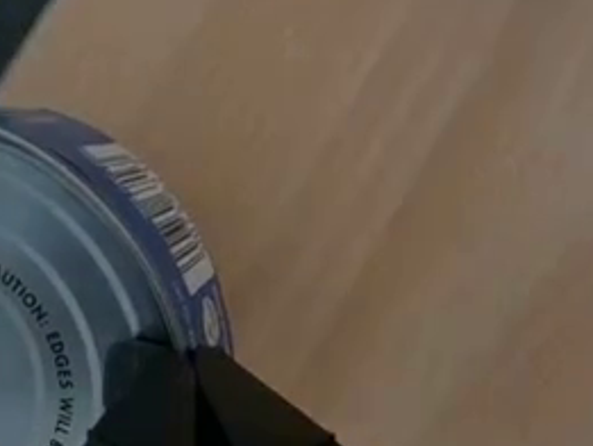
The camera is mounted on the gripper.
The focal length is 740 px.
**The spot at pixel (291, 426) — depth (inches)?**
Looks like 3.1 in.

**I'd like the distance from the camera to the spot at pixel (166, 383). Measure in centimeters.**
I'd estimate 8.9 cm.

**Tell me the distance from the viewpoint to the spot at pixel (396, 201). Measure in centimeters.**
I'd say 16.0 cm.

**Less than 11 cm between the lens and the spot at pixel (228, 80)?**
No

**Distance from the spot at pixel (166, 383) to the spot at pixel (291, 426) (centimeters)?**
Just about 1.8 cm.

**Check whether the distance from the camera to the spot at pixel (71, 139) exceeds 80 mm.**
Yes

